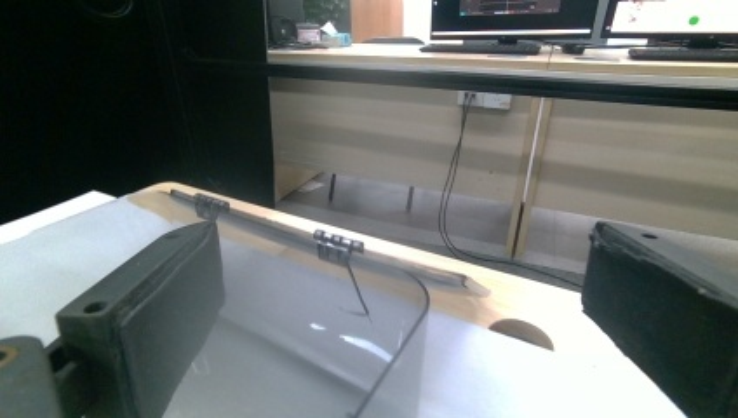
Q: Work out how far point (491, 131) is from the camera's viewpoint. Answer in centimetres. Leave out the unit.
A: 128.6
Q: From this vantage point, how far off is point (681, 175), in centimetres? Leave out the unit.
A: 110.8
Q: What's the depth to point (650, 162), in centimetres? Leave out the unit.
A: 113.3
Q: Estimate the distance from the camera to point (143, 324). Answer in centimetres. Leave out the unit.
A: 6.2
Q: Tell me which of point (514, 53) and point (707, 75) sits nearer to the lens.
A: point (707, 75)
